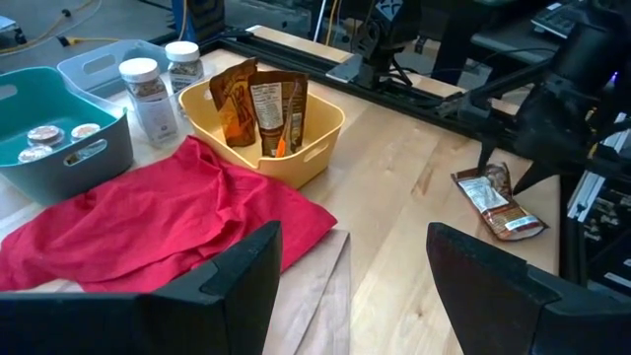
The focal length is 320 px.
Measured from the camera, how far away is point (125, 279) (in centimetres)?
31.0

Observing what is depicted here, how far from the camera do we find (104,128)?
368 millimetres

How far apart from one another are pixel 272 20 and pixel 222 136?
10.347 feet

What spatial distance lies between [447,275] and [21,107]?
1.980 feet

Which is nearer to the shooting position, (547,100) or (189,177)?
(547,100)

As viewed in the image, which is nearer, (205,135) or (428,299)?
(428,299)

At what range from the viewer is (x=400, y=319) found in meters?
0.314

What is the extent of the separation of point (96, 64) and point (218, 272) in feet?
1.951

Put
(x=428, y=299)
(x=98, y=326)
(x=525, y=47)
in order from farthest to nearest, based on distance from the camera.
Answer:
(x=525, y=47)
(x=428, y=299)
(x=98, y=326)

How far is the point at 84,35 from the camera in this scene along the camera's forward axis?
9.084 ft

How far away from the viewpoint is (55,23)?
2881mm

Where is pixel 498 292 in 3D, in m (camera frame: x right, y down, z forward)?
(0.039, 0.024, 0.068)

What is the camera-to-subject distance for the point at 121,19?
3094 millimetres

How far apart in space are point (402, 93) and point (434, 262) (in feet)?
1.859

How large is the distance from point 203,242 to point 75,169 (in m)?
0.183

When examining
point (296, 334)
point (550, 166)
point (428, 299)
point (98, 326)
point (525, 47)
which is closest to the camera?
point (98, 326)

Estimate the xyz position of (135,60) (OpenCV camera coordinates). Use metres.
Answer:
(-0.243, -0.159, 0.419)

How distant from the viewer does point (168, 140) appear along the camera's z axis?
47.8cm

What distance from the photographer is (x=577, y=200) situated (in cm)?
43.1

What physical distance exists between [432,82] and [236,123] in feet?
1.512

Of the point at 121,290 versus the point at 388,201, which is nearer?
the point at 121,290

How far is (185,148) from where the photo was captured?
0.425 meters

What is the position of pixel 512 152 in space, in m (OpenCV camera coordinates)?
(0.325, -0.048, 0.531)
